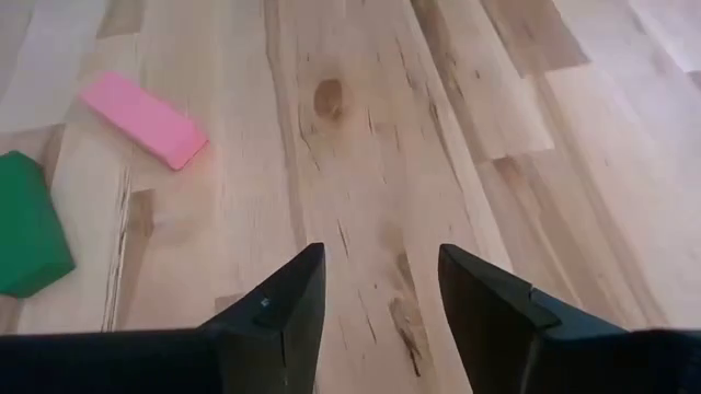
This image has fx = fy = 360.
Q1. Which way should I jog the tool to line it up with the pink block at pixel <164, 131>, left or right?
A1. left

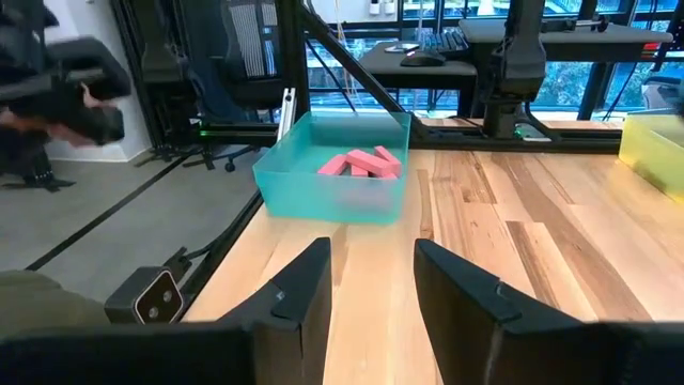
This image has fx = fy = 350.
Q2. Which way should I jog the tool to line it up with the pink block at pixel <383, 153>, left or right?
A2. right

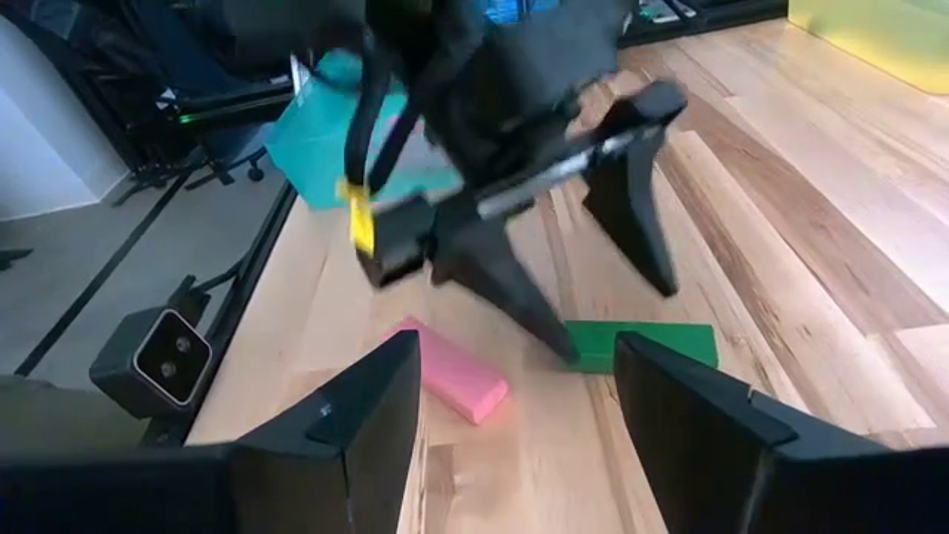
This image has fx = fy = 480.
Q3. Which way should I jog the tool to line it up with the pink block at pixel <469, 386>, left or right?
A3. left

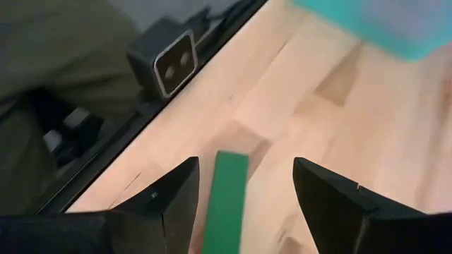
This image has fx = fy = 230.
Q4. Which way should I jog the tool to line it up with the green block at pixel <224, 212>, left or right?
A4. left

